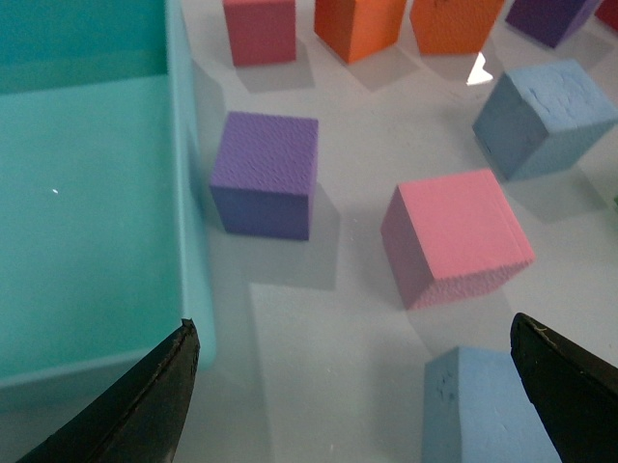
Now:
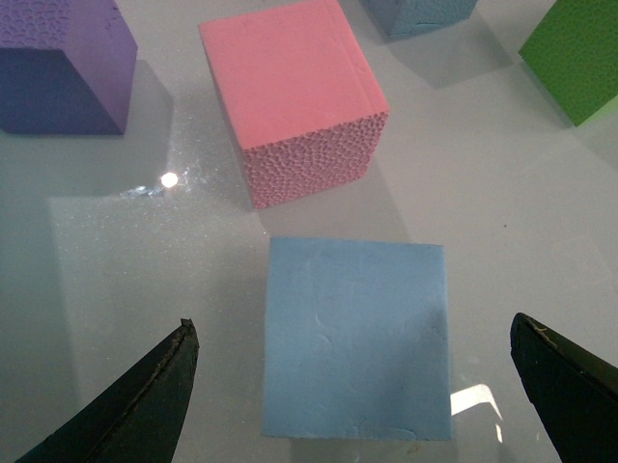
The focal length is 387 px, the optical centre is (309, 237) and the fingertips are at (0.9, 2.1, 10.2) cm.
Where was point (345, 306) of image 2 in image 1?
[515, 404]
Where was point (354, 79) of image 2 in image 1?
[509, 233]
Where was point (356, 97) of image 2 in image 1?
[511, 247]
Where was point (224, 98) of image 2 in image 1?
[419, 240]
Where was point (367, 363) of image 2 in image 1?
[534, 449]
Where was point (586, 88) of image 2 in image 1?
out of view
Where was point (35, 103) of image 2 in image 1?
[263, 219]
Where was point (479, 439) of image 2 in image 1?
out of view
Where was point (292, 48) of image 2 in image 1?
[464, 207]
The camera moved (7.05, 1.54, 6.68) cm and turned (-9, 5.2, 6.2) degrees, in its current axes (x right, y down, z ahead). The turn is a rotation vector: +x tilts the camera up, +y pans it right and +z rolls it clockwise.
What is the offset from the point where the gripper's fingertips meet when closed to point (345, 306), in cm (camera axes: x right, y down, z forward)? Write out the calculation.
Same point in image 1: (515, 404)
Lens distortion: small
Without the rotation = (515, 404) rotated by (9, -5.2, -6.2) degrees = (476, 312)
Shift in x = 476 - 345 = 131 px
Pixels from centre = 476 - 309 = 167 px
Depth = (focal length * move right - pixels from centre * move ahead) / shift = (387 * 7.05 - 167 * 6.68) / 131 = (2728.35 - 1115.56) / 131 = 1612.79 / 131 = 12.3 cm
Right of the camera = (x - centre x) * depth / focal length = (345 - 309) * 12.3 / 387 = 1.1 cm
Down from the camera = (y - centre y) * depth / focal length = (306 - 237) * 12.3 / 387 = 2.2 cm
Offset = (right, down, depth) - fingertips = (1.1, 2.2, 12.3) - (0.9, 2.1, 10.2) = (0.2, 0.1, 2.1) cm
If I closed now, would that point be between the fingertips? no
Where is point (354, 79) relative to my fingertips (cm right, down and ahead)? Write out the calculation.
Same point in image 1: (509, 233)
Lens distortion: small
Without the rotation = (509, 233) rotated by (9, -5.2, -6.2) degrees = (465, 154)
Shift in x = 465 - 354 = 111 px
Pixels from centre = 465 - 309 = 156 px
Depth = (focal length * move right - pixels from centre * move ahead) / shift = (387 * 7.05 - 156 * 6.68) / 111 = (2728.35 - 1042.08) / 111 = 1686.27 / 111 = 15.2 cm
Right of the camera = (x - centre x) * depth / focal length = (354 - 309) * 15.2 / 387 = 1.8 cm
Down from the camera = (y - centre y) * depth / focal length = (79 - 237) * 15.2 / 387 = -6.2 cm
Offset = (right, down, depth) - fingertips = (1.8, -6.2, 15.2) - (0.9, 2.1, 10.2) = (0.9, -8.3, 5.0) cm
If I closed now, would that point be between the fingertips? no
